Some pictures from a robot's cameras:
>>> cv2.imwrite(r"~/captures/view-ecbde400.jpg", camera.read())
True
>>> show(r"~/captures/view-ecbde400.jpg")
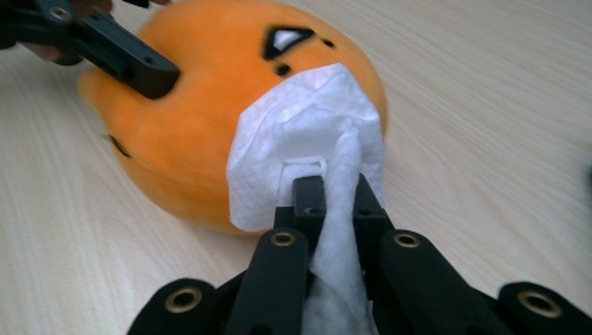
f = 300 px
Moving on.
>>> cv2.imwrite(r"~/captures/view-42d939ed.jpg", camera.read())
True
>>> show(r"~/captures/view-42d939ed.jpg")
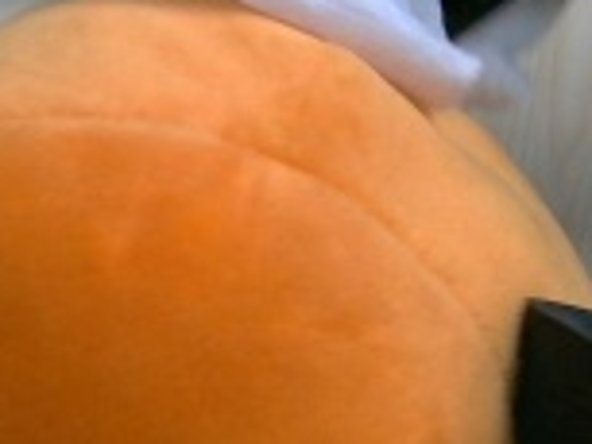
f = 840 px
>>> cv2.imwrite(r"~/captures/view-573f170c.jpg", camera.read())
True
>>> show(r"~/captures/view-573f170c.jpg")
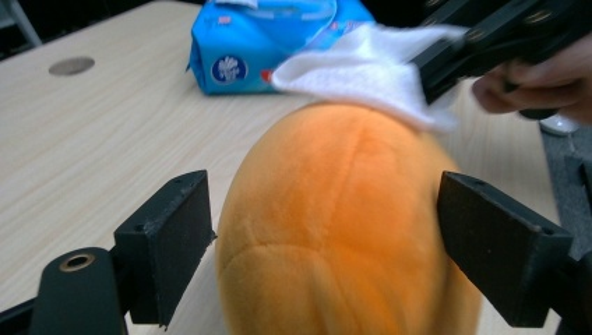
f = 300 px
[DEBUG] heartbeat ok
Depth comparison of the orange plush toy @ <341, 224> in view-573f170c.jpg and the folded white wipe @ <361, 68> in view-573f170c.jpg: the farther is the folded white wipe.
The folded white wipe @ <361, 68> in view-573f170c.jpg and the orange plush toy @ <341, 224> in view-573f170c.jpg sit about 65 millimetres from each other.
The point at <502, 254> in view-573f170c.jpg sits 71 millimetres from the camera.
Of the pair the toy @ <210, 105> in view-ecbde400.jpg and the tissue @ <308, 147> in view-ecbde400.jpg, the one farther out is the toy.
